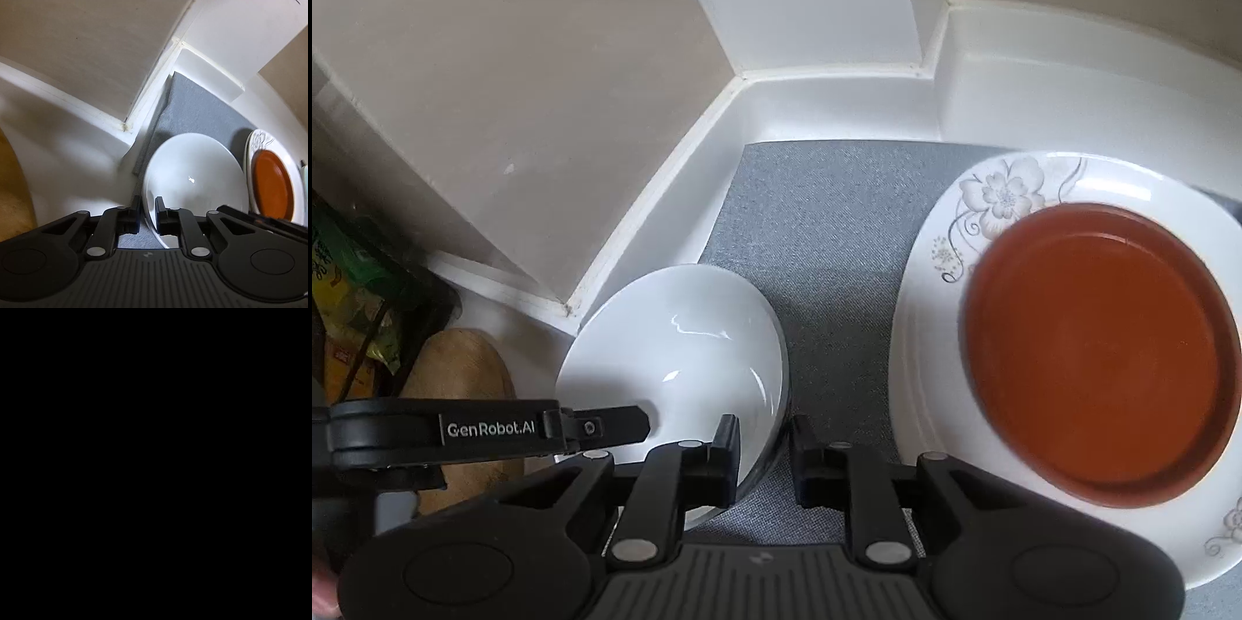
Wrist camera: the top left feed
(1) What's the distance from my viewpoint to the white bowl near (194, 182) in inches? No need to be exact. Format: JSON
Solution: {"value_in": 7}
(2) From the camera, how far is pixel (150, 233) in inches? No need to be exact. Format: JSON
Solution: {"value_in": 6}
(3) Between pixel (150, 233) and the white bowl near (194, 182), what's the distance in inches? No need to be exact. Format: JSON
Solution: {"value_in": 3}
